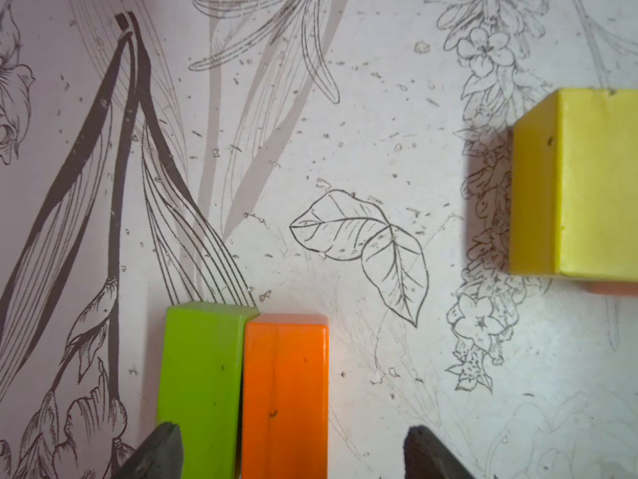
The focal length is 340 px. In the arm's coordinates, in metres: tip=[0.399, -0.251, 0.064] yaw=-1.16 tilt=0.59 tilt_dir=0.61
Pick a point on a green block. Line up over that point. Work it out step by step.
Green block: at (201, 395)
Where the gripper would land: (304, 415)
Gap right in the image ≈ -0.037 m
Gap up in the image ≈ 0.005 m
Image right, in the arm's axes = (cos(yaw), sin(yaw)) = (cos(-1.16), sin(-1.16)) = (0.399, -0.917)
Image up, in the arm's axes = (-sin(yaw), cos(yaw)) = (0.917, 0.399)
Move = gap right × image right + gap up × image up = -0.037 × (0.399, -0.917) + 0.005 × (0.917, 0.399) = (-0.010, 0.036) m
Goal = tip + move = (0.399, -0.251) + (-0.010, 0.036) = (0.389, -0.215) m
Length of the move = √((-0.010)² + 0.036²) = 0.037 m
Already lined up (within 0.02 m)? 0.037 ≥ 0.02, so no
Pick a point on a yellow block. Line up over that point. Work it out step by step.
Yellow block: at (602, 183)
Where the gripper would land: (304, 415)
Gap right in the image ≈ 0.099 m
Gap up in the image ≈ 0.072 m
Image right, in the arm's axes = (cos(yaw), sin(yaw)) = (cos(-1.16), sin(-1.16)) = (0.399, -0.917)
Image up, in the arm's axes = (-sin(yaw), cos(yaw)) = (0.917, 0.399)
Move = gap right × image right + gap up × image up = 0.099 × (0.399, -0.917) + 0.072 × (0.917, 0.399) = (0.106, -0.062) m
Goal = tip + move = (0.399, -0.251) + (0.106, -0.062) = (0.505, -0.313) m
Length of the move = √(0.106² + (-0.062)²) = 0.123 m
Already lined up (within 0.02 m)? 0.123 ≥ 0.02, so no
